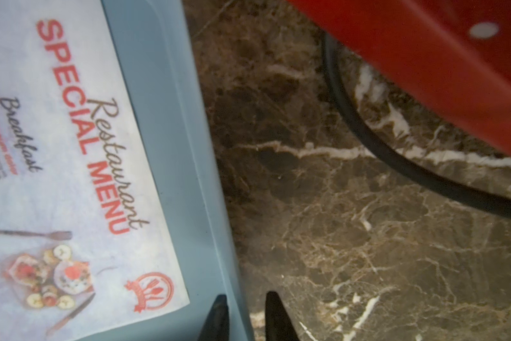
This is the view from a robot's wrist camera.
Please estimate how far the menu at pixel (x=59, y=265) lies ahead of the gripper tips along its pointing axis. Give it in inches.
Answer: 0.4 in
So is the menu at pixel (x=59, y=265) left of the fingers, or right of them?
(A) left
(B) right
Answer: A
